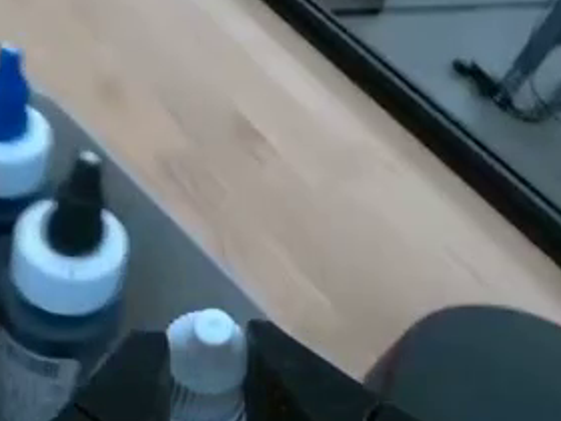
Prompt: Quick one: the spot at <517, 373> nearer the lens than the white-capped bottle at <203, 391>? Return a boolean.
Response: False

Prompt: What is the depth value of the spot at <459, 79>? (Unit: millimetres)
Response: 2643 mm.

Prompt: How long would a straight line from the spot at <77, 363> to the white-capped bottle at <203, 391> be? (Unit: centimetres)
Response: 7.1 cm.

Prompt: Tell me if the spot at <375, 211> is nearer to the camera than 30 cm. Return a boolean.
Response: False

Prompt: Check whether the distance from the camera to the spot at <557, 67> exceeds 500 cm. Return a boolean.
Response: False

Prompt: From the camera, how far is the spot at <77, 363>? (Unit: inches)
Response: 6.3 in.

